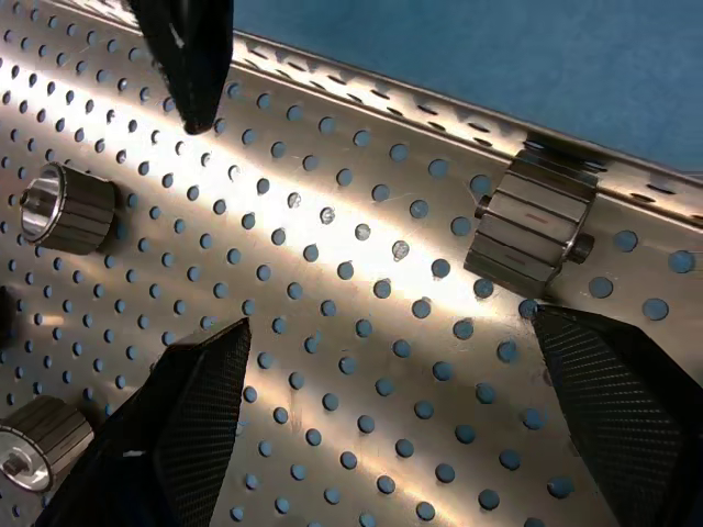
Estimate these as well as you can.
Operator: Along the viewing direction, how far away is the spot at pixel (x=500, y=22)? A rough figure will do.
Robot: About 16 cm
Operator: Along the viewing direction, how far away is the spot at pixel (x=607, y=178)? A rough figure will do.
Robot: About 12 cm
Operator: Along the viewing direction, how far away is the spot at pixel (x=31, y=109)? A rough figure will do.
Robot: About 25 cm
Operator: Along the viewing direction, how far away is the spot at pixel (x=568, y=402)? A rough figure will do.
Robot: About 9 cm
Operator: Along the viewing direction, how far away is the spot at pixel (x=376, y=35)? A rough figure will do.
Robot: About 17 cm
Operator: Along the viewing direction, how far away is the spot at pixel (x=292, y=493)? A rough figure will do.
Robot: About 18 cm
